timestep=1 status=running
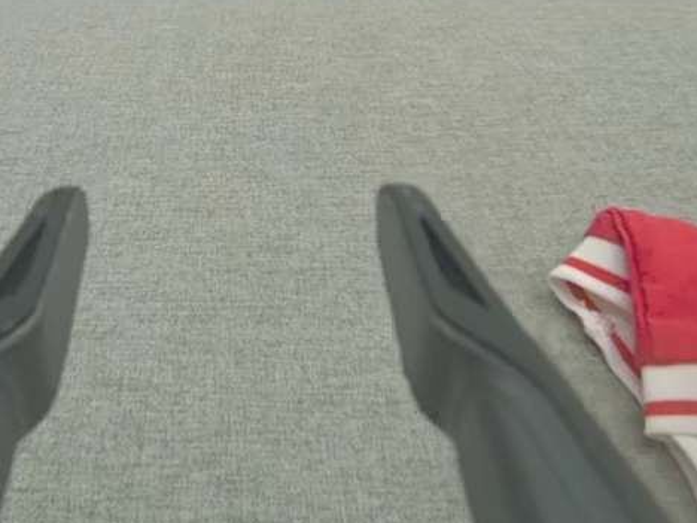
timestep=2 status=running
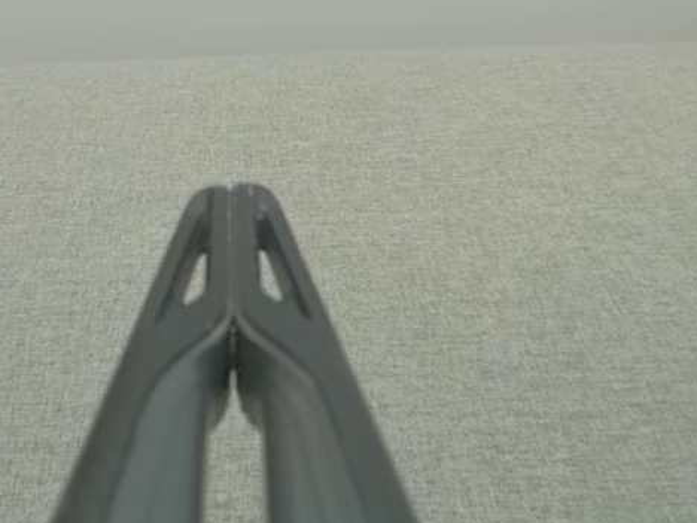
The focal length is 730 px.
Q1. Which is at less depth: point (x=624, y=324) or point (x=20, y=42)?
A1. point (x=624, y=324)

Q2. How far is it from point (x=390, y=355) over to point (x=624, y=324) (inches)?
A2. 3.3 inches

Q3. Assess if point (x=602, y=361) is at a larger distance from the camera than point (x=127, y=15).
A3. no

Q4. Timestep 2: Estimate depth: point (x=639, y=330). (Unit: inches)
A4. 11.2 inches

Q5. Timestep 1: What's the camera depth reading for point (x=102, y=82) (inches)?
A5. 11.8 inches

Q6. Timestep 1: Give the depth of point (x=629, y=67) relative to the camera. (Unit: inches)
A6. 13.1 inches

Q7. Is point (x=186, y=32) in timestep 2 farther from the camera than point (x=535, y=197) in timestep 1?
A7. yes

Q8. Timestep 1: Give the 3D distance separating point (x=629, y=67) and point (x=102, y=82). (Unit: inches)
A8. 9.0 inches

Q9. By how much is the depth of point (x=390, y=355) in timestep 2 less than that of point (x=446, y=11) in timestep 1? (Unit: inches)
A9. 4.4 inches

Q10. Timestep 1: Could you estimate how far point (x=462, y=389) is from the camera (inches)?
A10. 3.4 inches

